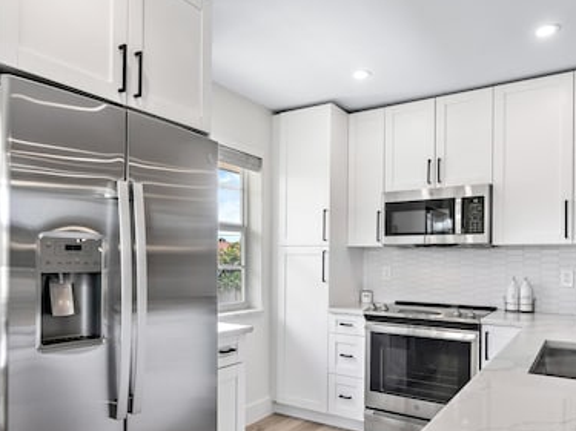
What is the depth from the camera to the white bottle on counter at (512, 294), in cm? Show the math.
Edge pixels: (513, 276), (511, 312)
Physical size across the view ≈ 25.6 cm
Size in pixels = √((513 − 511)² + (312 − 276)²) = 36 px
Focal length ≈ 480 px
Distance from the camera = focal length × physical size / size in pixels = 480 × 25.6 / 36 = 341.3 cm
